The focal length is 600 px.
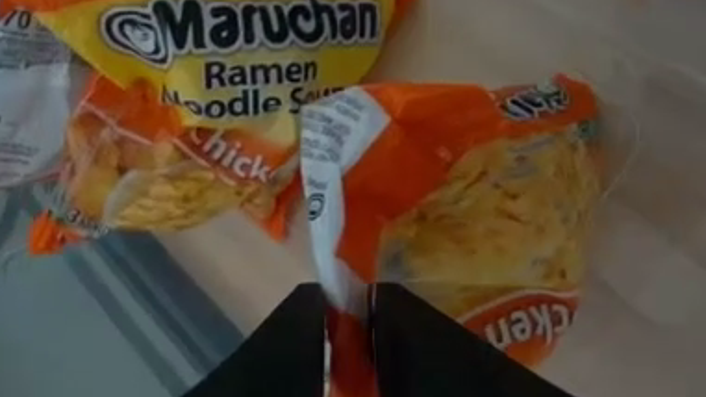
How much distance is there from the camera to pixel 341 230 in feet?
0.323

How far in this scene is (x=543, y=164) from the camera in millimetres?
137

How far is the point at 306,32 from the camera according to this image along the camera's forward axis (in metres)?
0.185

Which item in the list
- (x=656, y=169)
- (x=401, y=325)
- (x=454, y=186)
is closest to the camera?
(x=401, y=325)

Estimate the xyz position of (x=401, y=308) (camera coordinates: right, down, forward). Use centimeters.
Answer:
(0.7, 1.7, 9.2)

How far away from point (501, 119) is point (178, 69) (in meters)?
0.095

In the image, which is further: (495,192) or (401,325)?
(495,192)

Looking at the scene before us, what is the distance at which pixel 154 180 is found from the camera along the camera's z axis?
186 mm

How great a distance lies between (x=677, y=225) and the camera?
0.594 feet

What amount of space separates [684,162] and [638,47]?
0.036 metres

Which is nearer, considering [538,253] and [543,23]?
[538,253]

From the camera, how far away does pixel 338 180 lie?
100mm

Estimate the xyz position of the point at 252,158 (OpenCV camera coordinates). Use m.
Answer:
(-0.033, -0.013, 0.194)

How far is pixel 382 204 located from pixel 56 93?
0.128 meters

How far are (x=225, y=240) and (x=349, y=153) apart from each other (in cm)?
17.1

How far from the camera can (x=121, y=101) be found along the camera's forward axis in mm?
178

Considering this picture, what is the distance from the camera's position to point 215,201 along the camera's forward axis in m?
0.196

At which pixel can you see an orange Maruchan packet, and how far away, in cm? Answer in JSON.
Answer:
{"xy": [467, 212], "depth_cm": 12.2}
